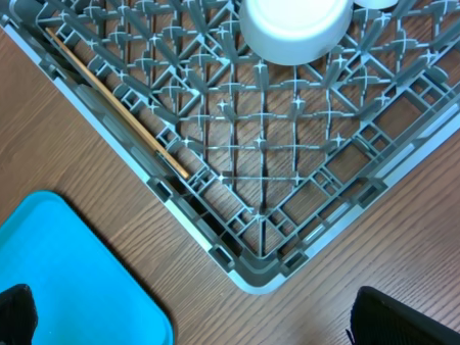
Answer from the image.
**Question:** Robot: what's my move to the teal tray near (103, 328) in my own frame, on all axes (centimeters)?
**Answer:** 13 cm left, 32 cm down and 27 cm forward.

**Question:** Gripper-to-small white cup near (291, 29) alignment offset, please. (in centimeters)
**Answer:** 9 cm right and 7 cm up.

**Question:** With respect to the gripper, is the large grey plastic dish rack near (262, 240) located on the left or on the right?
**Answer:** Right.

